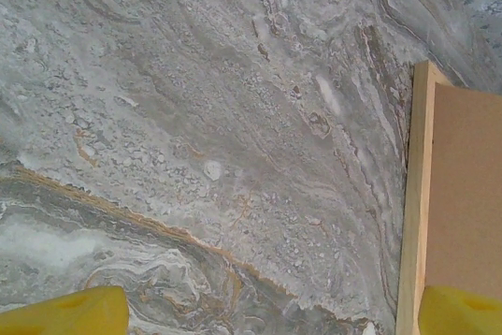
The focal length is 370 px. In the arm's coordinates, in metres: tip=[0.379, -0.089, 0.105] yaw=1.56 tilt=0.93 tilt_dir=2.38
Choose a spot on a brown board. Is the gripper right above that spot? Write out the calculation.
Brown board: pixel (494, 215)
Going straight down, the gripper lands at: (133, 277)
Gap right in the picture ≈ 0.301 m
Gap up in the picture ≈ 0.035 m
Picture right, in the arm's axes = (cos(yaw), sin(yaw)) = (cos(1.56), sin(1.56)) = (0.011, 1.000)
Picture up, in the arm's axes = (-sin(yaw), cos(yaw)) = (-1.000, 0.011)
Move = gap right × picture right + gap up × picture up = 0.301 × (0.011, 1.000) + 0.035 × (-1.000, 0.011) = (-0.032, 0.301) m
Target = tip + move = (0.379, -0.089) + (-0.032, 0.301) = (0.347, 0.212) m
Length of the move = √((-0.032)² + 0.301²) = 0.303 m
Lined up (within 0.02 m)? 0.303 ≥ 0.02, so no
